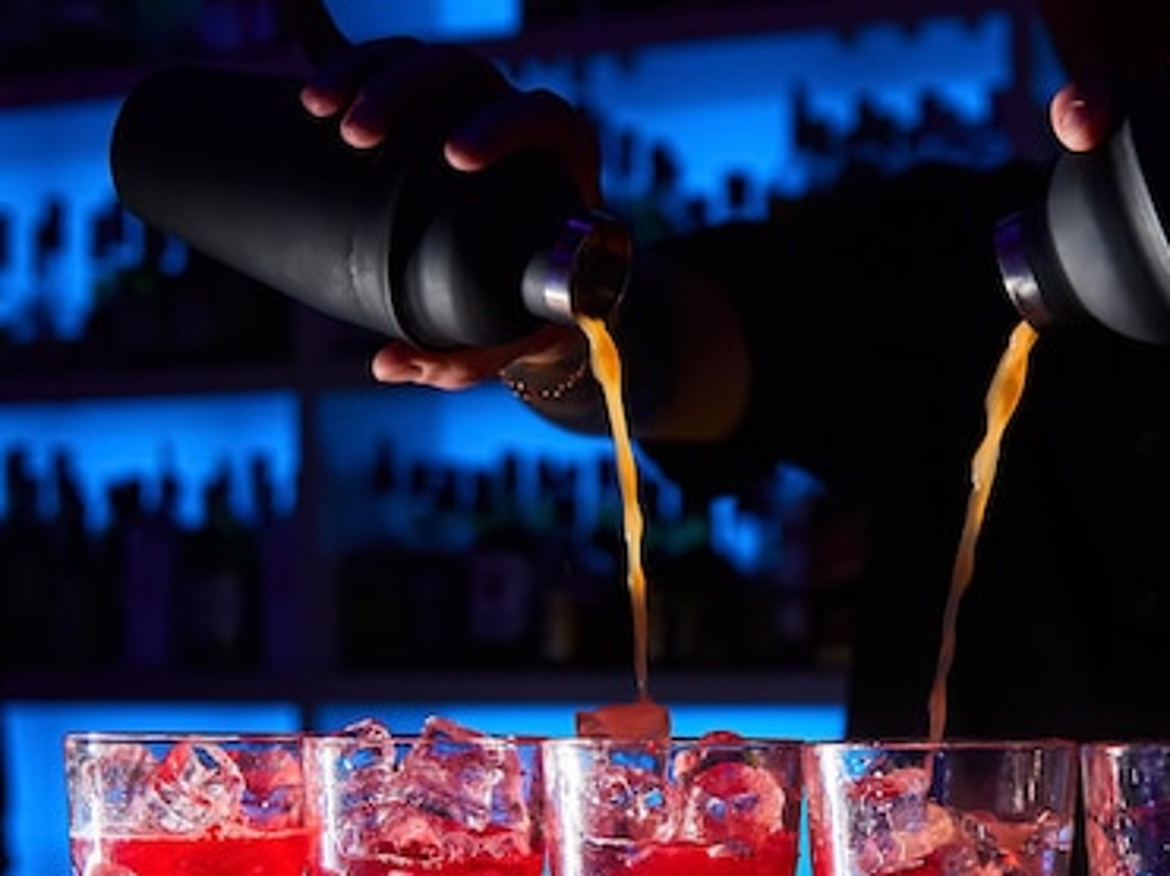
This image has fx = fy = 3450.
Judging from the image, the black cocktail shaker near (364, 206) is about 0.23 m long.
